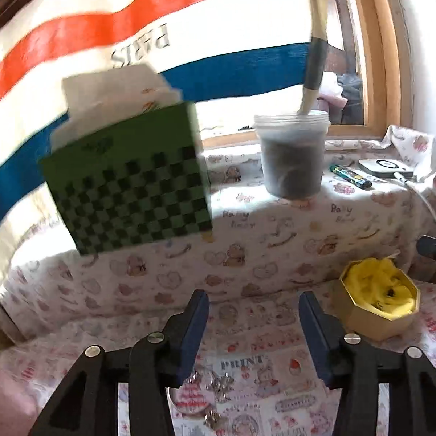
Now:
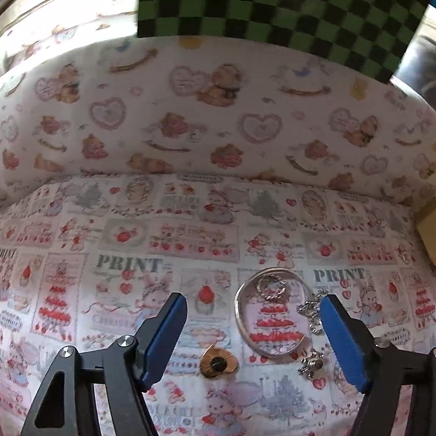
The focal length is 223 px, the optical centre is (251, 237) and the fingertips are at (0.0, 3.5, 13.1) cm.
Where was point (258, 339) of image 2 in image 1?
[181, 404]
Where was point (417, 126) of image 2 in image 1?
[280, 226]
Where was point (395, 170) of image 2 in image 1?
[289, 264]
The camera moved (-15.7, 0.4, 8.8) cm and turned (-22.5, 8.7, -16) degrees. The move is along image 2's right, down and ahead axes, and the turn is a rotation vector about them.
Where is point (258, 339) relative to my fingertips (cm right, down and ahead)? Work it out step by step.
Match in image 1: (181, 404)
Lens distortion: too large to triangulate
Depth ≈ 14.3 cm
Right of the camera ≈ 0.5 cm
Down from the camera ≈ 7.1 cm
Offset = (right, down, depth) − fingertips = (0.5, 7.1, 14.3) − (0.0, 3.5, 13.1) = (0.5, 3.6, 1.2) cm
Between the fingers? no
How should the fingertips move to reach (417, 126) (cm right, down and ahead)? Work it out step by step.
Match in image 1: (280, 226)
Lens distortion: too large to triangulate
Depth ≈ 15.9 cm
Right of the camera ≈ 17.0 cm
Down from the camera ≈ -11.3 cm
Offset = (right, down, depth) − fingertips = (17.0, -11.3, 15.9) − (0.0, 3.5, 13.1) = (17.0, -14.8, 2.8) cm
Between the fingers? no
